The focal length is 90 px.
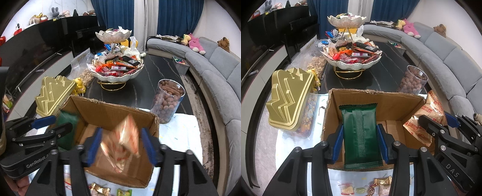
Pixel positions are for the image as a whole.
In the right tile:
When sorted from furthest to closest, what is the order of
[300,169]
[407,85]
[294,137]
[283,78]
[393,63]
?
[393,63] → [407,85] → [294,137] → [283,78] → [300,169]

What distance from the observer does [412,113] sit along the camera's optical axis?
0.250 metres

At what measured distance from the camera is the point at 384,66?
52.4 cm

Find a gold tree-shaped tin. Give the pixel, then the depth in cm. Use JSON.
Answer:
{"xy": [287, 98], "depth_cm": 18.3}

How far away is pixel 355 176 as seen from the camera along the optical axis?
20.7cm

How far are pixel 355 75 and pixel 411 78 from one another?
26.1cm

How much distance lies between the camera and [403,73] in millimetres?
512

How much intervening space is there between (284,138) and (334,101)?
0.253 meters

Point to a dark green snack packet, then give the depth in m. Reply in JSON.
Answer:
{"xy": [360, 132], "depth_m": 0.113}

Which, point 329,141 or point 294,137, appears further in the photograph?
point 294,137

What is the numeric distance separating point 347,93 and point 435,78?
1.050m

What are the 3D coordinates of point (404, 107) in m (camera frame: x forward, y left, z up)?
(0.236, -0.121, -0.014)

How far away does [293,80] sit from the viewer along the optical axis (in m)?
0.200

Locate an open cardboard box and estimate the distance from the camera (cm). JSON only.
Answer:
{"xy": [373, 94], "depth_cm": 19.3}

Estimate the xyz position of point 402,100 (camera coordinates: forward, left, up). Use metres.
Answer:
(0.213, -0.104, 0.004)

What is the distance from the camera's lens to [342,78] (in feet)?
1.388

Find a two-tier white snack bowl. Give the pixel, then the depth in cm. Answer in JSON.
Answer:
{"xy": [350, 60], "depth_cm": 34.9}

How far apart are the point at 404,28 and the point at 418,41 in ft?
1.795

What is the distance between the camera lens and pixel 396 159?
0.206 ft

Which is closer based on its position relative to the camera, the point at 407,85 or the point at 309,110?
the point at 309,110

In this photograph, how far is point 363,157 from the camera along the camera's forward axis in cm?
10.4
